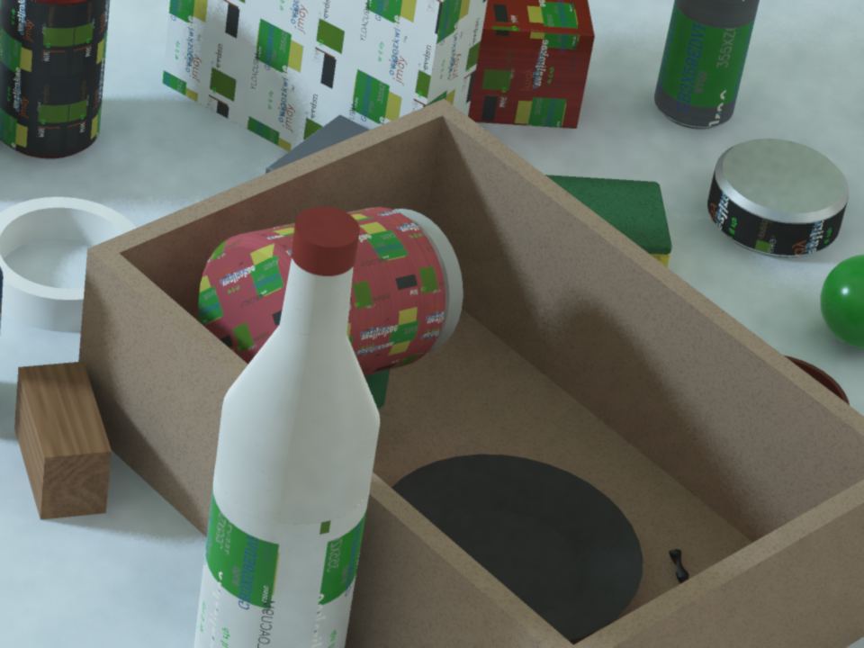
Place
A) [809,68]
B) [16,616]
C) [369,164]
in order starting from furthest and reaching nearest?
1. [809,68]
2. [369,164]
3. [16,616]

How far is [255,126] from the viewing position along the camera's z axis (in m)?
2.025

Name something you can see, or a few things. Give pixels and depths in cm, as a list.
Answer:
- bottle (293, 464): 151.5 cm

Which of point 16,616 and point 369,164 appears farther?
point 369,164

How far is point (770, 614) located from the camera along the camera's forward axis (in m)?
1.648

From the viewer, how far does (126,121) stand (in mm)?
2021

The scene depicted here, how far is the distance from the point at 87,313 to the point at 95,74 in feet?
0.828

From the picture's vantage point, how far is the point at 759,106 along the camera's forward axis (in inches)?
83.66

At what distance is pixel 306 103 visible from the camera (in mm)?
1988

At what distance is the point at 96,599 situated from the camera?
5.555 ft

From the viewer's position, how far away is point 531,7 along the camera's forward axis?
2.046 metres

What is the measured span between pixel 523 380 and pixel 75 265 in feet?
0.901

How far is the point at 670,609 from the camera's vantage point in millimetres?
1570

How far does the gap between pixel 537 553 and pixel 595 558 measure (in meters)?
0.031

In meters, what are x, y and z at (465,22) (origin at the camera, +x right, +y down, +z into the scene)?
(0.020, -0.180, 1.921)

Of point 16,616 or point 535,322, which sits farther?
point 535,322

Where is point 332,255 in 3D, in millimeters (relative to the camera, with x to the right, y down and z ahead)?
(-45, -31, 1464)

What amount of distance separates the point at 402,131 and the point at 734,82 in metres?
0.318
